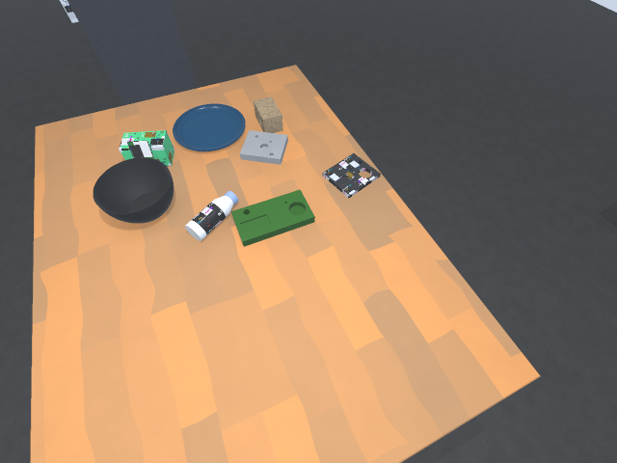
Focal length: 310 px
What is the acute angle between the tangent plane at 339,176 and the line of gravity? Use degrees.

around 83 degrees

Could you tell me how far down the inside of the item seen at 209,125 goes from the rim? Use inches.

around 0.5 inches

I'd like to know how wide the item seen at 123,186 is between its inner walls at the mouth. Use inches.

around 5.6 inches

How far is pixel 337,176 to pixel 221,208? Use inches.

around 10.7 inches

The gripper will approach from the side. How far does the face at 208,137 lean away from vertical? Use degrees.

around 90 degrees

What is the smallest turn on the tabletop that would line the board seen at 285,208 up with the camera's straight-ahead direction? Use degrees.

around 66 degrees

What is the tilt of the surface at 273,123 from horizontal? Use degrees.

around 90 degrees

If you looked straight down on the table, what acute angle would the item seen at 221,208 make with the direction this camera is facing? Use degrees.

around 34 degrees

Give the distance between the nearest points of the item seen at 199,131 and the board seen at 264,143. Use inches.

around 0.5 inches

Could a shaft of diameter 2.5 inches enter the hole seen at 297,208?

no

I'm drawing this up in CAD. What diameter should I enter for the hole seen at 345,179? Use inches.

around 1.1 inches

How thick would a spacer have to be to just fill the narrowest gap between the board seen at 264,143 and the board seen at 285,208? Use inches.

around 4.1 inches

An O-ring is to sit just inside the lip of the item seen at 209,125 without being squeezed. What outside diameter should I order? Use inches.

around 6.8 inches

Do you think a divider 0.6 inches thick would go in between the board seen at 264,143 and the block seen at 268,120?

no

